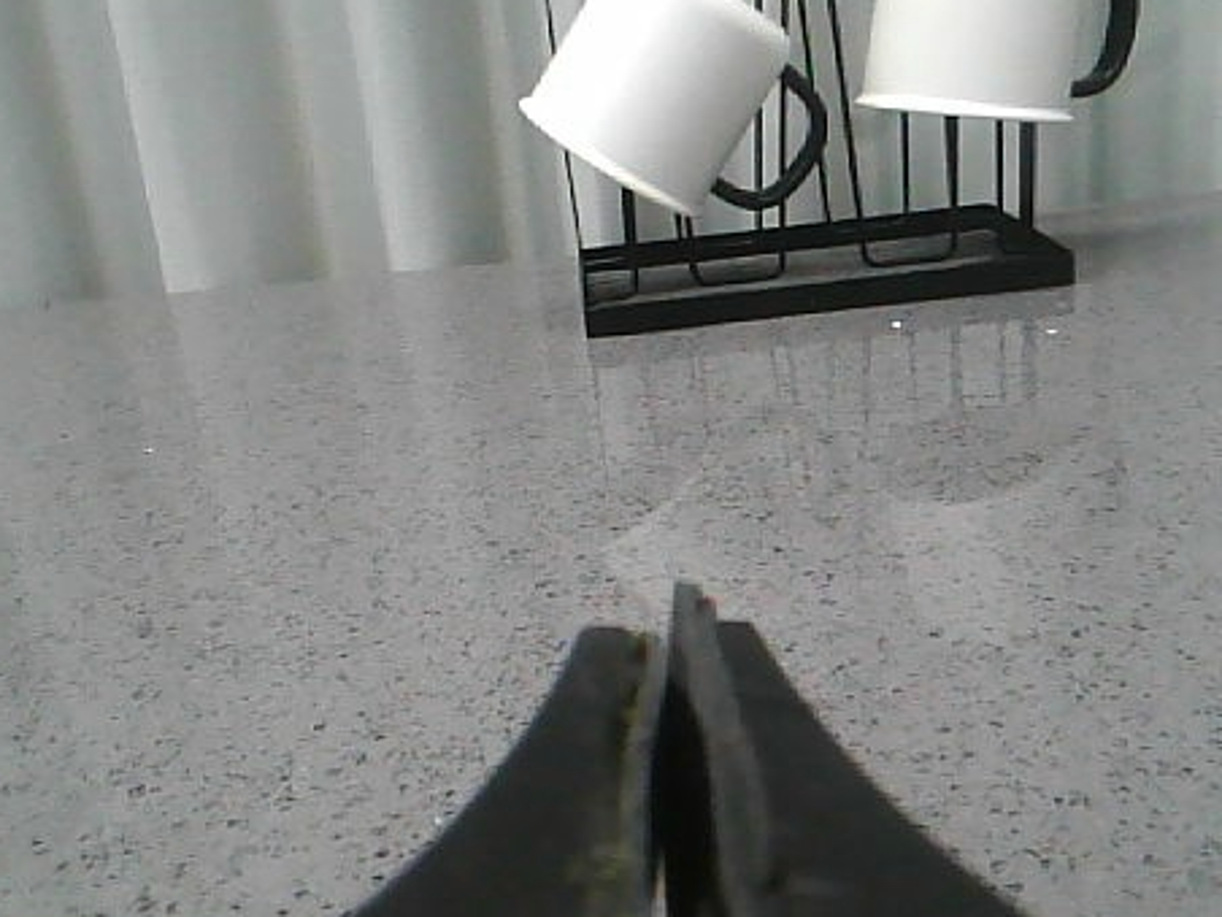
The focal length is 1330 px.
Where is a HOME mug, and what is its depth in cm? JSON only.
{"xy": [669, 60], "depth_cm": 54.0}
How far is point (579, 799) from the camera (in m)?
0.083
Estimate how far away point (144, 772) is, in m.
0.308
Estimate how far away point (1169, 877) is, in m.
0.245
